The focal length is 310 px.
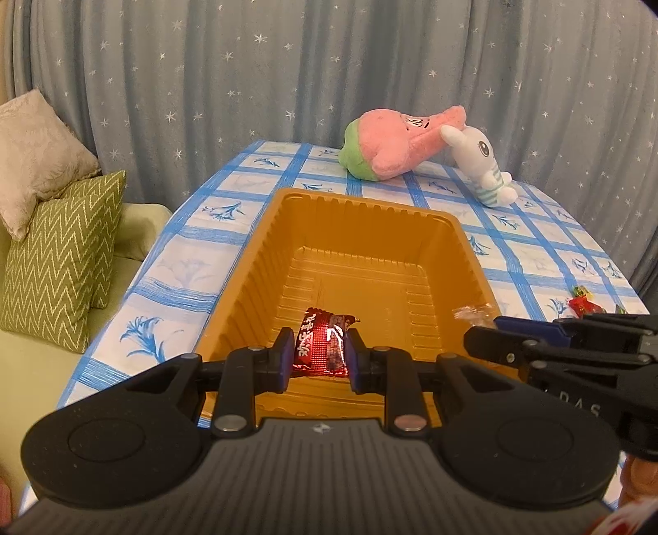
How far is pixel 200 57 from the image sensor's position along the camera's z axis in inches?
24.62

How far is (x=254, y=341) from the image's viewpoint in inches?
9.02

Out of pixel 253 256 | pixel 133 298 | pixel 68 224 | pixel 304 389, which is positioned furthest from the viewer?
pixel 68 224

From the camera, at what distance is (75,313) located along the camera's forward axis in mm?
530

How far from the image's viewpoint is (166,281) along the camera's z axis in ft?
0.973

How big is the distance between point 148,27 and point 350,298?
88.9cm

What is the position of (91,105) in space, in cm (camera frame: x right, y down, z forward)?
(-72.1, -48.4, 66.9)

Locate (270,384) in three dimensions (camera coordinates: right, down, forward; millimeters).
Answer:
(-17, 41, 96)

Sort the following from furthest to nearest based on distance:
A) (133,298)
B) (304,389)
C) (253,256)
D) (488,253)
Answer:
1. (488,253)
2. (133,298)
3. (253,256)
4. (304,389)

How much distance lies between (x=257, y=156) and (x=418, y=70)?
0.432m

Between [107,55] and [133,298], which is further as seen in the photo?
[107,55]

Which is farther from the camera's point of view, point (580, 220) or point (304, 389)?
point (580, 220)

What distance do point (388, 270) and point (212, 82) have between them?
0.677 metres

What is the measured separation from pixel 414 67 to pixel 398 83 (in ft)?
0.257

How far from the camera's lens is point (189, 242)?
1.159ft

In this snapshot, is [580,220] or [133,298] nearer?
[133,298]

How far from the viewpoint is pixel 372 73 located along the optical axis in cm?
67.6

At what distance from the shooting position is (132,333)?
0.238 meters

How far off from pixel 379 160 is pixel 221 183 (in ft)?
0.866

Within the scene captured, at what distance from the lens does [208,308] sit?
0.278 m

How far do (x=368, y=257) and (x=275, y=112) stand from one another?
0.538 metres

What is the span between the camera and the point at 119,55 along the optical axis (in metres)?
0.611

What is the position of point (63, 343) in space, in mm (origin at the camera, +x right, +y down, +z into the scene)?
(-600, 195, 508)
